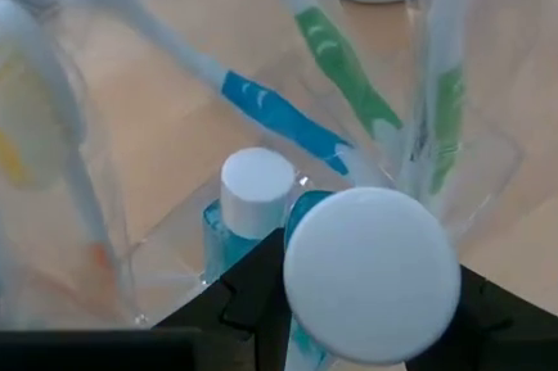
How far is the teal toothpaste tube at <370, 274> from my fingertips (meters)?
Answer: 0.043 m.
